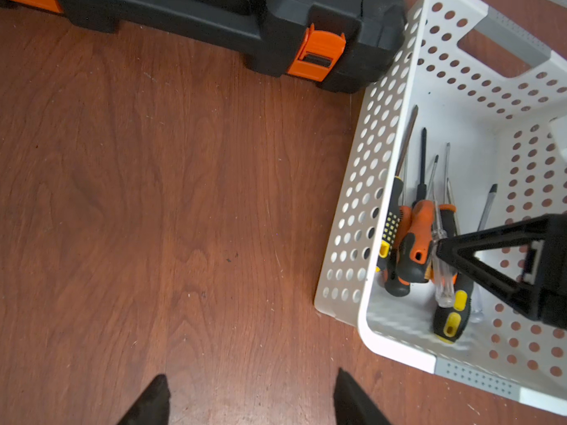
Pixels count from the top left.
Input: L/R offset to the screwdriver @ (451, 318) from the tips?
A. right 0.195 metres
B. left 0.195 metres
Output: A. right 0.195 metres
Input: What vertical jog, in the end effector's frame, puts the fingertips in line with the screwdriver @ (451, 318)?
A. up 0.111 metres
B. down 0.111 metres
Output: B. down 0.111 metres
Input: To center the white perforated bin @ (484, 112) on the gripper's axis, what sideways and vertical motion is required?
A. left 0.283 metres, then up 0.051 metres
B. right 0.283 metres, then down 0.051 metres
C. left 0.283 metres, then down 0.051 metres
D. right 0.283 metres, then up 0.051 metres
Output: D. right 0.283 metres, then up 0.051 metres
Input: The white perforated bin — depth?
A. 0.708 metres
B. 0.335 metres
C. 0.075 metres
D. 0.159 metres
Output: B. 0.335 metres
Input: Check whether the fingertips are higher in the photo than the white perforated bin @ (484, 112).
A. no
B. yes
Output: A. no
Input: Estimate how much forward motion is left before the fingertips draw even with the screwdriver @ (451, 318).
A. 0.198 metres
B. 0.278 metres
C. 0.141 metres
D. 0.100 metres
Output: C. 0.141 metres
